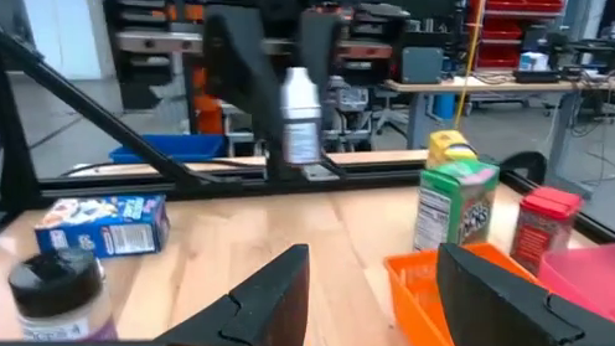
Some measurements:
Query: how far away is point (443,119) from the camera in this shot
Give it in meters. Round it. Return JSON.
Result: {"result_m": 3.72}
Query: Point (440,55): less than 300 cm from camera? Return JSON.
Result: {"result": true}
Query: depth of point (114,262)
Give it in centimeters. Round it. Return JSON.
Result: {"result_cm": 45}
